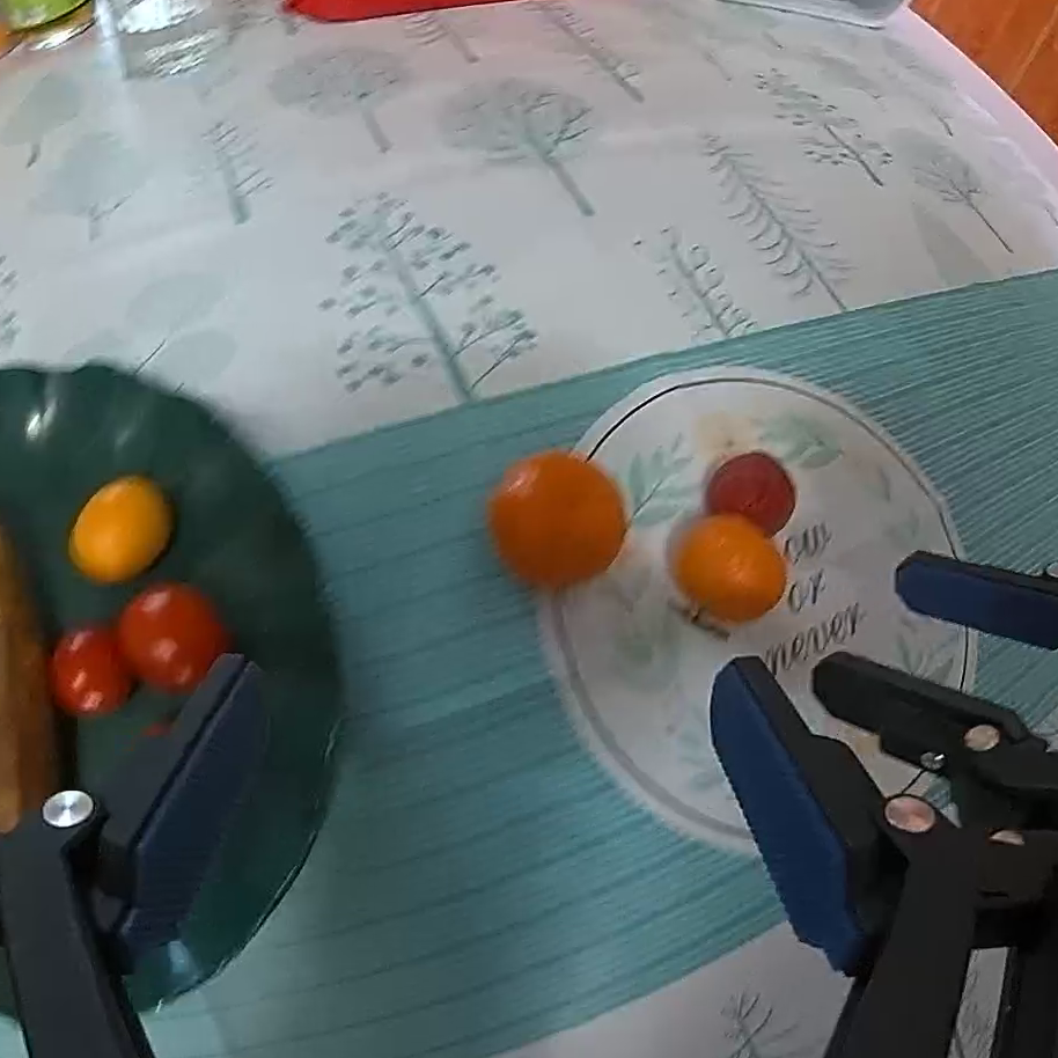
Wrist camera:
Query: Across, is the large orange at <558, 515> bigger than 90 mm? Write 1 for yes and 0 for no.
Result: 0
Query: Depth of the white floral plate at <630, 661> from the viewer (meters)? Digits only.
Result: 0.243
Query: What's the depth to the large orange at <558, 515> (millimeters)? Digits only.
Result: 226
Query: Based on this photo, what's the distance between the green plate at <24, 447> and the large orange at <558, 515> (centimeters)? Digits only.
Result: 20.6
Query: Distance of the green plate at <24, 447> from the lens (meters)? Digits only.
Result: 0.240
